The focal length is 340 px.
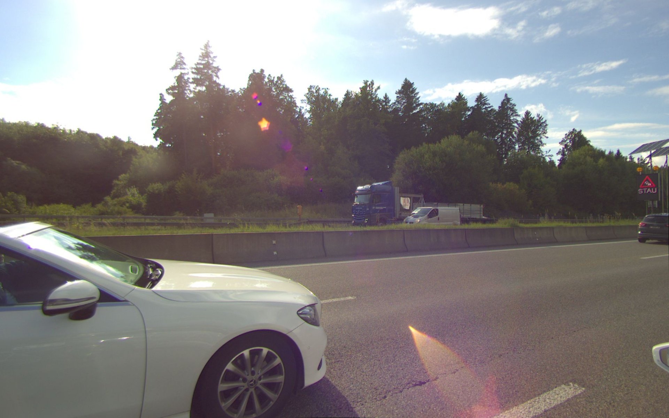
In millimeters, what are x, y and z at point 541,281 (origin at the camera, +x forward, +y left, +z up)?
(7404, -4411, -1443)

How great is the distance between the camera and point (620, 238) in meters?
19.6

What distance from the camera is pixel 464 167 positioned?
149ft

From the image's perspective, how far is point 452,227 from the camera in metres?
14.6

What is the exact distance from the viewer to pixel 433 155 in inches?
1713

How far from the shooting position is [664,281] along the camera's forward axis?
755 cm

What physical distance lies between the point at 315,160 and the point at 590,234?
4644 centimetres

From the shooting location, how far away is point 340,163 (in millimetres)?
64110

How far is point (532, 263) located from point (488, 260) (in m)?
1.19

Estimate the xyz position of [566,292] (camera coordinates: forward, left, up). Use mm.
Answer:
(6381, -4258, -1448)

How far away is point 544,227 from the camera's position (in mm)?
18259

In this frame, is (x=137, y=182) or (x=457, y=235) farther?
(x=137, y=182)

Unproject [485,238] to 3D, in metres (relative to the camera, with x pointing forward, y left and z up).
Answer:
(15.56, -6.73, -1.18)

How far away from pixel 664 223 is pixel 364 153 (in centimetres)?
6237

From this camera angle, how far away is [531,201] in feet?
198

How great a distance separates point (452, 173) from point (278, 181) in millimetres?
23037

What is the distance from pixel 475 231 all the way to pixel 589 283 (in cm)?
812

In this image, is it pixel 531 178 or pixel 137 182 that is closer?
pixel 531 178

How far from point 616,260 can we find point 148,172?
8230cm

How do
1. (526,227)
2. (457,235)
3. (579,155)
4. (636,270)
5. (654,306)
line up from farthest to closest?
1. (579,155)
2. (526,227)
3. (457,235)
4. (636,270)
5. (654,306)

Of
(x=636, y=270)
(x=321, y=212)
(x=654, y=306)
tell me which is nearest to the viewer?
(x=654, y=306)

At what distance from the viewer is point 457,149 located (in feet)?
153

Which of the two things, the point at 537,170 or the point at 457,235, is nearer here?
the point at 457,235
